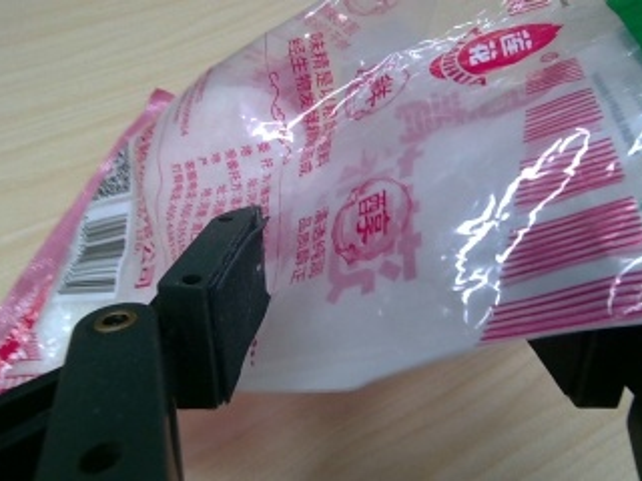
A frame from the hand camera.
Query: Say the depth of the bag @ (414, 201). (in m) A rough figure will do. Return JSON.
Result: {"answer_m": 0.08}
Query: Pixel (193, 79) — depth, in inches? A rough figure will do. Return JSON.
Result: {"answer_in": 10}
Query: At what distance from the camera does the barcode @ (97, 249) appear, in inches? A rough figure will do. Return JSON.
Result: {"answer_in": 6}
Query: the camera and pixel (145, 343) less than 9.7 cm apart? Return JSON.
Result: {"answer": true}
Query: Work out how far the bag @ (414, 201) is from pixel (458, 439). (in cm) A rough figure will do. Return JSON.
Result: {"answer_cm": 9}
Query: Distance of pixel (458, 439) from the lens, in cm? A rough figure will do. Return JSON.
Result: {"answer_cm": 13}
